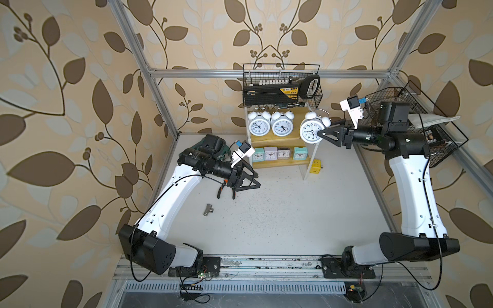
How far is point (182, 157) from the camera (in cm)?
51.8
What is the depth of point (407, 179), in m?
0.431
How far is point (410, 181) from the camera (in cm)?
42.5
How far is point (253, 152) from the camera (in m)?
0.595
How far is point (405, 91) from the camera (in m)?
0.820
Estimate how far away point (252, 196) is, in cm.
95.7
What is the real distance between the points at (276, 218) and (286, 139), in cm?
38.9
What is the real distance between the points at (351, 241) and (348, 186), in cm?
27.4
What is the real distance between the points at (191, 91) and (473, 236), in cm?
127.8
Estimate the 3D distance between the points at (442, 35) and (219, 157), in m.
0.928
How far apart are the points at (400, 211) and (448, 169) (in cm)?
29.2
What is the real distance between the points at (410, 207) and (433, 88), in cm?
60.4
